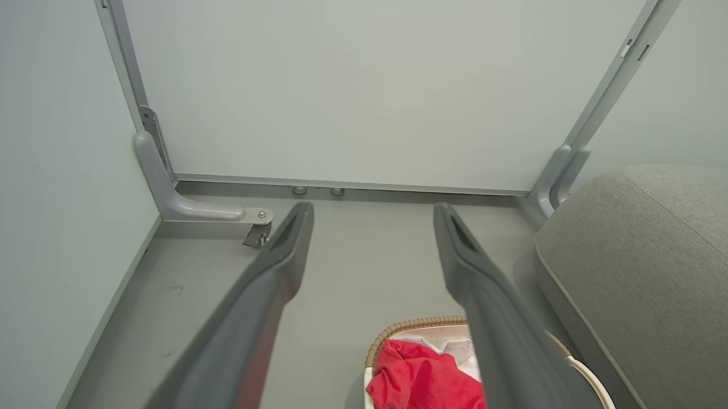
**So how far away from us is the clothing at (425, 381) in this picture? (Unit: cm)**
35.2

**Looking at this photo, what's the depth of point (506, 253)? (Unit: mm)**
747

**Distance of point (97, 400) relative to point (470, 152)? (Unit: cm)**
83.0

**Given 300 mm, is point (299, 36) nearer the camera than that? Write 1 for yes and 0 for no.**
0

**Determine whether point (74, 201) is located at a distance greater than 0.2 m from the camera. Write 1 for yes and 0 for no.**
1

